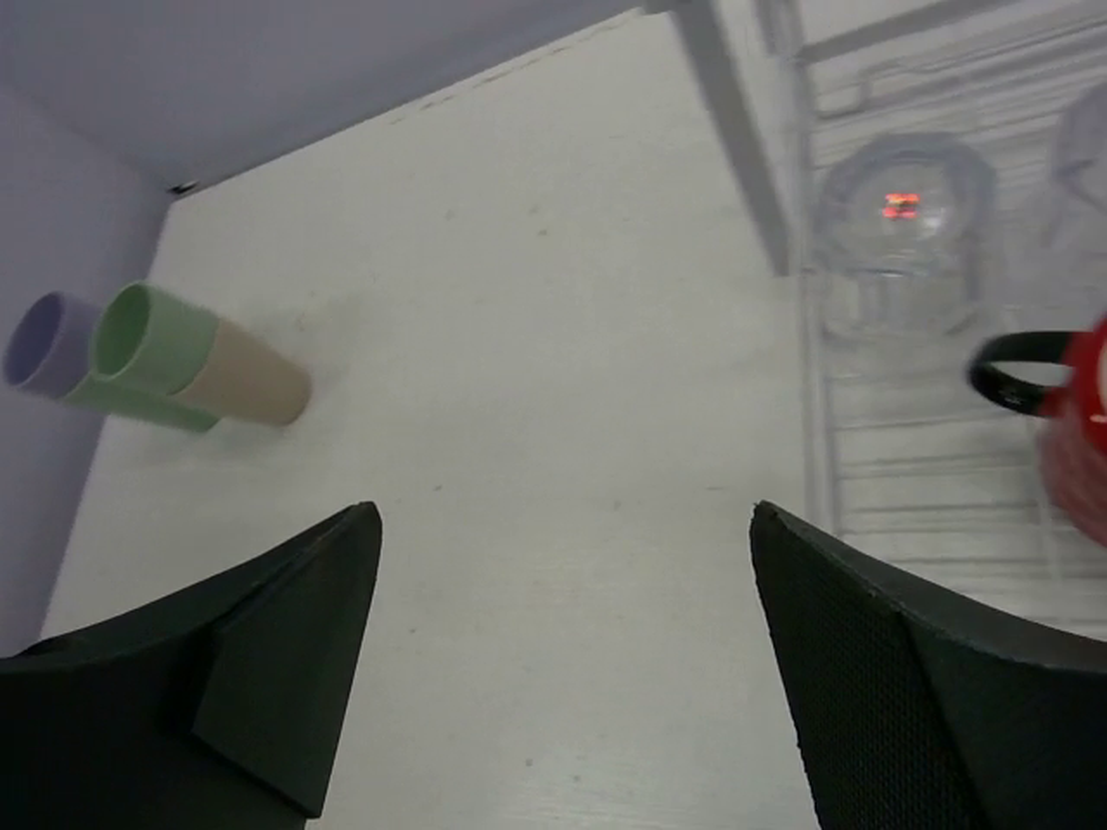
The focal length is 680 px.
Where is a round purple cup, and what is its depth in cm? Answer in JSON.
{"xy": [47, 346], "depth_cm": 56.5}
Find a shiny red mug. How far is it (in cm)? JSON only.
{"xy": [1075, 436], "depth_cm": 23.1}
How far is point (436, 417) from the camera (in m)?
0.52
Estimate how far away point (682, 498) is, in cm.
40.7
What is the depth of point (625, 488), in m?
0.43
